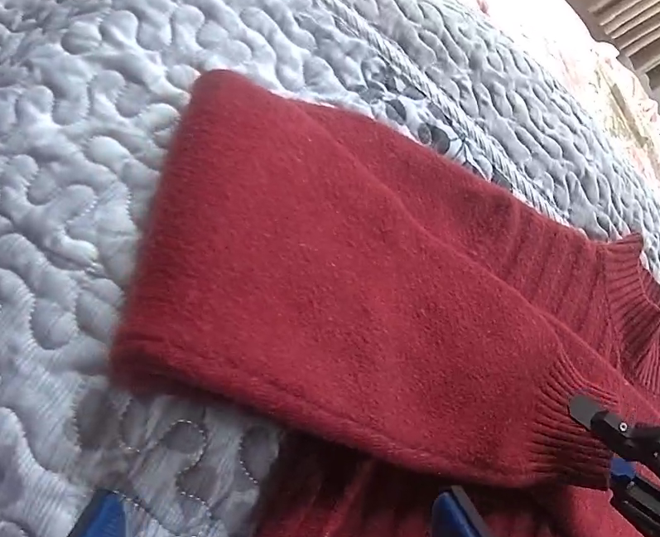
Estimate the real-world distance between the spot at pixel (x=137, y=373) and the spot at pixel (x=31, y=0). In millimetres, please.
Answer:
Just about 325 mm.
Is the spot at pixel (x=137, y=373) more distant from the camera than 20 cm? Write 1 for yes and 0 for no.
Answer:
0
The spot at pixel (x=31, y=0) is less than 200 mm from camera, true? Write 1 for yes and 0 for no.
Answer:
0
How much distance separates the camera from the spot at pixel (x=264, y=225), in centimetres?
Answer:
Estimated at 21.1 cm.
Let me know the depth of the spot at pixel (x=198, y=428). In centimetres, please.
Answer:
About 17.9 cm.
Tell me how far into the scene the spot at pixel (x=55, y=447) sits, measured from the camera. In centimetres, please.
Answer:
15.1 cm, roughly.
